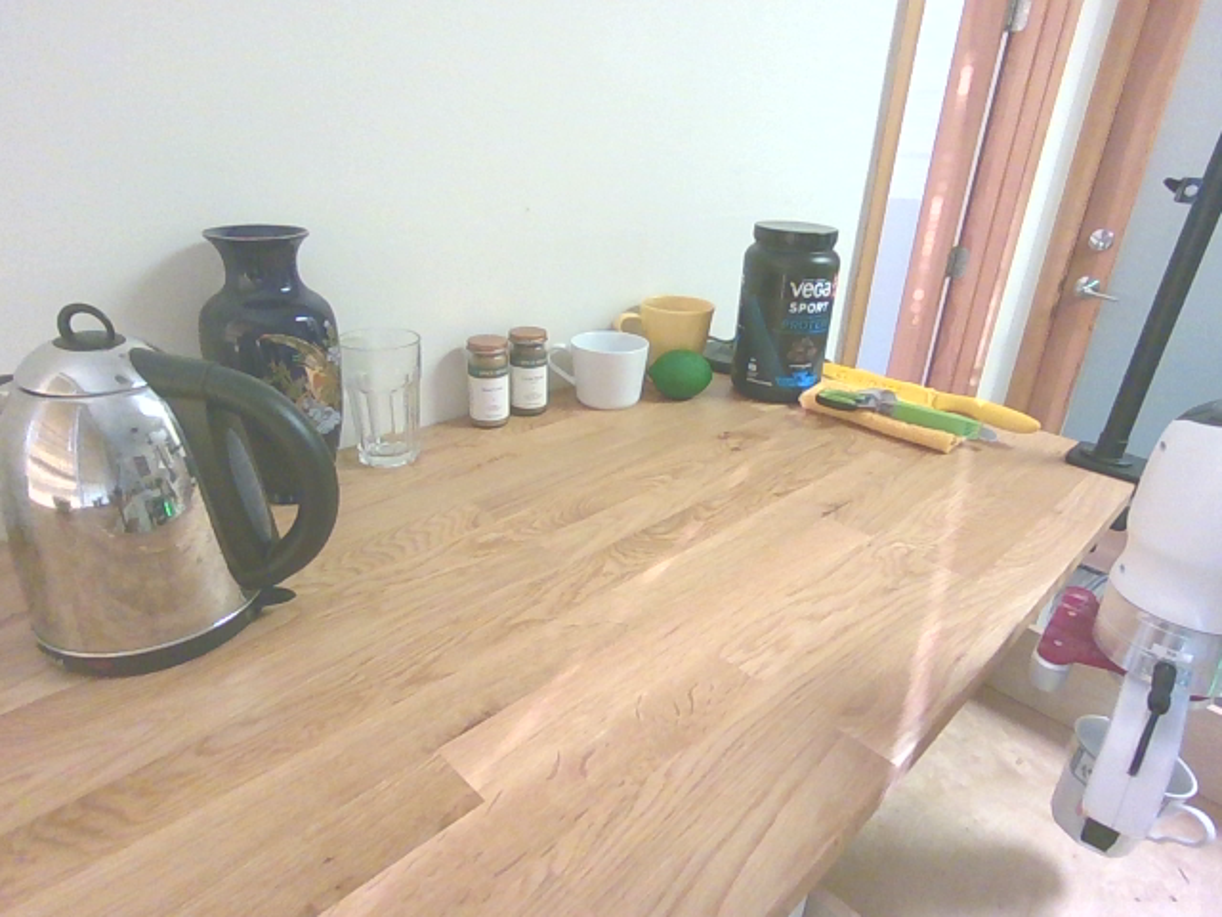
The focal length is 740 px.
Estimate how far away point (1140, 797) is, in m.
0.43
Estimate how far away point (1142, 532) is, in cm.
45.1
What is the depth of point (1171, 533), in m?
0.43
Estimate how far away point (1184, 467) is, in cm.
42.3
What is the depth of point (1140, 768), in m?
0.42
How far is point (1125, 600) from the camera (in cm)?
47.0
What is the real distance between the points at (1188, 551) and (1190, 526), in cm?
1.5
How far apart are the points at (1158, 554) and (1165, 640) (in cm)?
5.4
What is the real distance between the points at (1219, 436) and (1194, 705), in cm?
18.0
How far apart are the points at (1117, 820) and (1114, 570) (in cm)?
15.3
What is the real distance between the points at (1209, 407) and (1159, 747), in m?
0.20
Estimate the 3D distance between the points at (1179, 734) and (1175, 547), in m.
0.11
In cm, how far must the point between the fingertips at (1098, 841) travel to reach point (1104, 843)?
1.3
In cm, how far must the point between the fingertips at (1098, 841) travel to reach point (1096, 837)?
1.5
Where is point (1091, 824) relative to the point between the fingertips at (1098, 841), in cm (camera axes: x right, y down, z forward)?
-1.4, -1.9, -1.2
